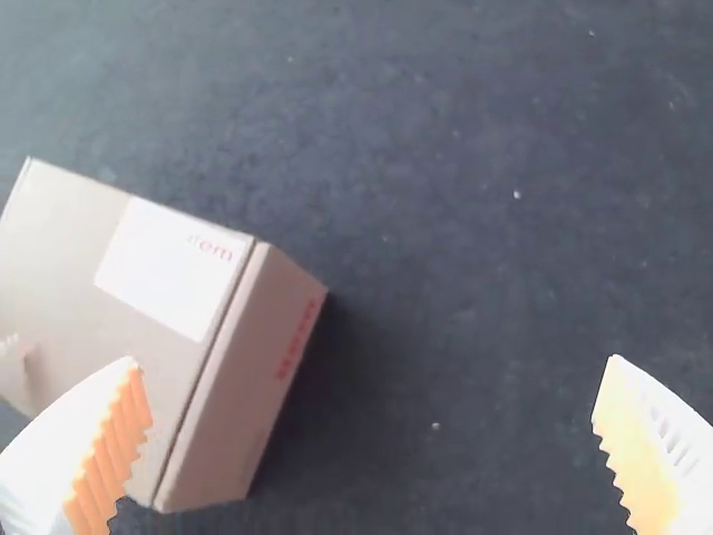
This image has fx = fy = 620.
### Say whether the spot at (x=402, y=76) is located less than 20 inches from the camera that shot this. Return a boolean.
True

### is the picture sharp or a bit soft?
it's a bit soft and blurry, so the smaller details aren't crisp.

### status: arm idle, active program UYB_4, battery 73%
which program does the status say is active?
UYB_4

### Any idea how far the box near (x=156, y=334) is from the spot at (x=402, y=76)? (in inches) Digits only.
8.5

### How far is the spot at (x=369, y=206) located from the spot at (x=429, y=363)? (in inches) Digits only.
3.7

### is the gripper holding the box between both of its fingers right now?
no, the fingers are wide apart and the box isn't gripped between them.

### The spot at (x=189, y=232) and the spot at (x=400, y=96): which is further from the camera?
spot at (x=400, y=96)

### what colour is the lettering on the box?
the lettering on the box is red.

